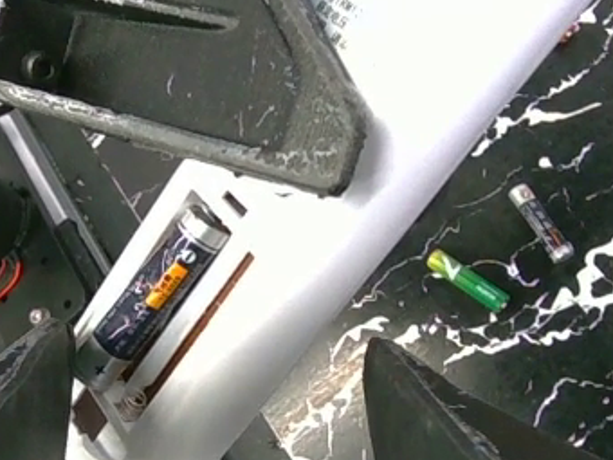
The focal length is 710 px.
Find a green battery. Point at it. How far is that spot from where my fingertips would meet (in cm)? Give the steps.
Where the fingertips would meet: at (227, 359), depth ~ 14.9 cm
Green battery: at (442, 264), depth ~ 35.5 cm
Ahead = object depth - fingertip depth = 35.5 - 14.9 = 20.6 cm
Right of the fingertips ~ 10.6 cm
Down from the fingertips ~ -2.1 cm
Straight-line distance = sqrt(ahead**2 + right**2 + down**2) = sqrt(20.6**2 + 10.6**2 + (-2.1)**2) = 23.3 cm
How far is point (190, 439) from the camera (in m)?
0.133
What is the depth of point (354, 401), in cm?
36.6
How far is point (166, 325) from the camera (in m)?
0.136
